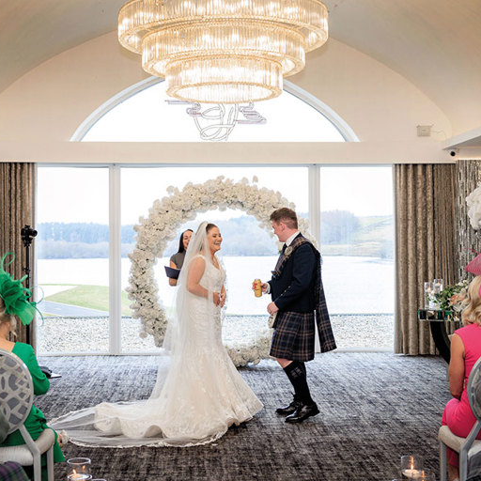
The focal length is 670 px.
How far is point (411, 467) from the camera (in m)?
2.89
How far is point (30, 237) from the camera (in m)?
7.32
